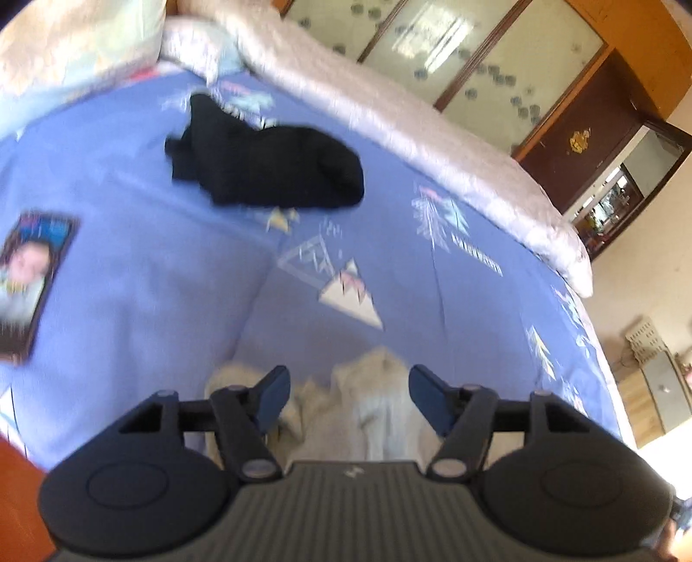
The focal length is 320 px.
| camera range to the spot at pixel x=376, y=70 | 176 cm. |
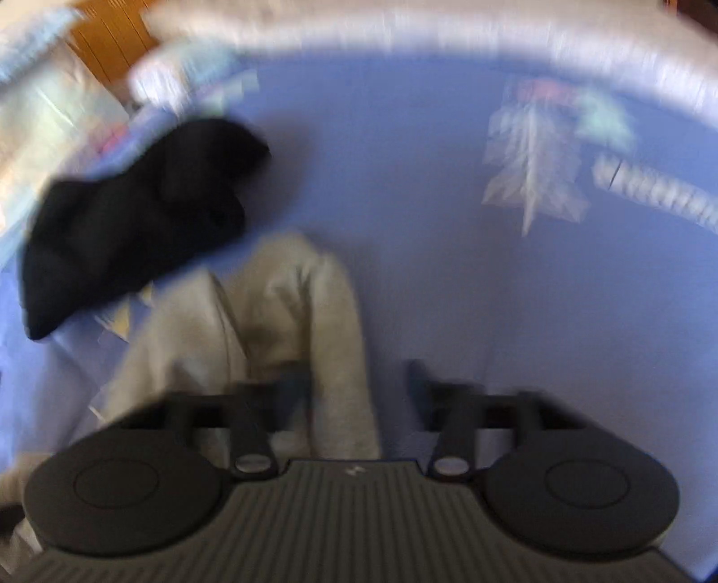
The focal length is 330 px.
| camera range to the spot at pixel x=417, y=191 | 26 cm. |
